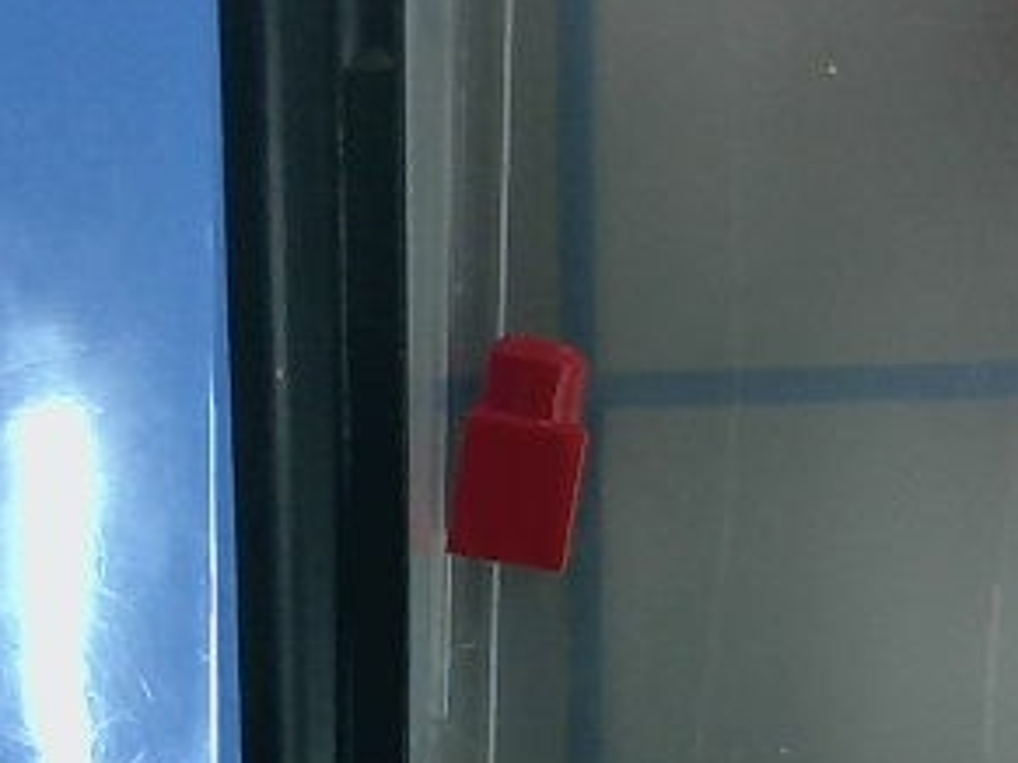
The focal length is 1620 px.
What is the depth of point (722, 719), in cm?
45.4
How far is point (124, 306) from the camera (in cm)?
44.0
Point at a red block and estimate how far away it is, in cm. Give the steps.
Location: (522, 453)
Opposite edges: (505, 562), (542, 342)
Apparent size = √((542 - 505)² + (562 - 342)²) = 223 px
Actual size ≈ 5.7 cm
Distance = focal length · actual size / apparent size = 1620 · 5.7 / 223 = 41.4 cm
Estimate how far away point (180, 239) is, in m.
0.44
